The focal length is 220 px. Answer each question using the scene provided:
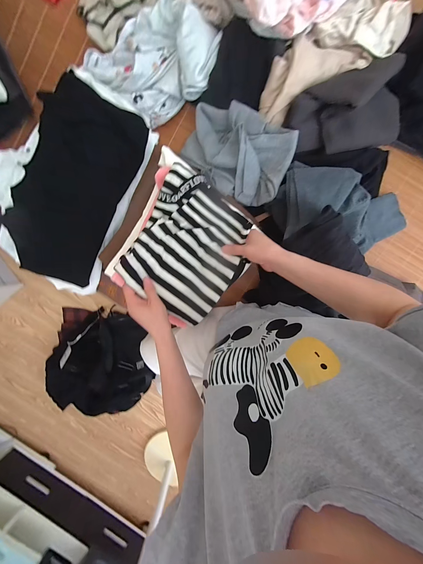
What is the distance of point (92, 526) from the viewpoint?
1.041m

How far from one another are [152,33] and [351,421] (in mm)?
836

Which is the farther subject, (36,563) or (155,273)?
(36,563)

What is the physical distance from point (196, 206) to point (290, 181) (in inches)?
8.57

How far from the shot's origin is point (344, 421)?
191 millimetres

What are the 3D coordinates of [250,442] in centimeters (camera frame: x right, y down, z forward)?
(4.7, 19.1, 26.0)

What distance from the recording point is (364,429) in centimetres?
17.6

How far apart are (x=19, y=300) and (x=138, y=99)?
1.162 meters

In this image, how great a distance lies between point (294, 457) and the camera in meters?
0.206

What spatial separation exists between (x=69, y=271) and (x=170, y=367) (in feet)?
1.377

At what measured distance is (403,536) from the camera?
4.79 inches

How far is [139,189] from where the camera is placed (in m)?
0.575

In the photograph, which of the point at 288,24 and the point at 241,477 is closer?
the point at 241,477

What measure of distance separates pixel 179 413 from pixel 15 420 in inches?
53.46

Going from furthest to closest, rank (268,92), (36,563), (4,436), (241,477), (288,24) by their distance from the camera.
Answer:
(4,436), (36,563), (268,92), (288,24), (241,477)

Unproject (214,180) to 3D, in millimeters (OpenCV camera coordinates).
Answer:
(6, -243, 520)

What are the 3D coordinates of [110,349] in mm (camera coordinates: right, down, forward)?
(-458, 306, 989)

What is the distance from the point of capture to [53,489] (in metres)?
1.050

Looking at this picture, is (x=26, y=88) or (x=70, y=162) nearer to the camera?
(x=70, y=162)

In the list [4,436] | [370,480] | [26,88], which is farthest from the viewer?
[4,436]

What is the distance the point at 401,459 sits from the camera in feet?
0.489

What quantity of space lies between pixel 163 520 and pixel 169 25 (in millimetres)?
911

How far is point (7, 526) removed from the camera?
3.042 feet
